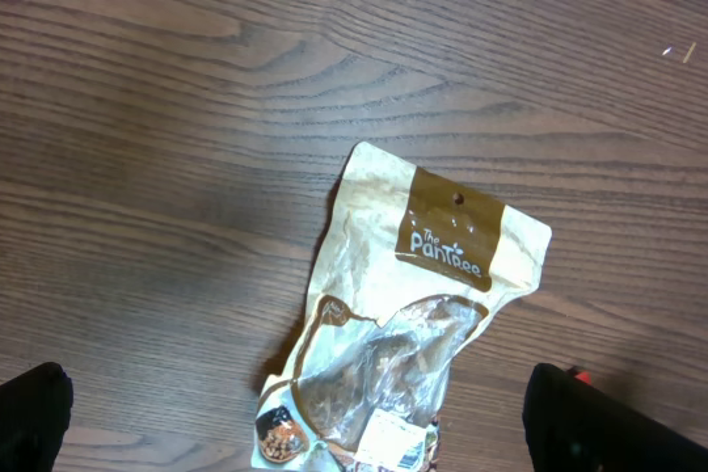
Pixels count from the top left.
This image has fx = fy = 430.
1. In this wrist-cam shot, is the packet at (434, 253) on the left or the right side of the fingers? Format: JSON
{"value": "right"}
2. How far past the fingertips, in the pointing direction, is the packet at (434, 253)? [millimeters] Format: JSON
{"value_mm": 166}
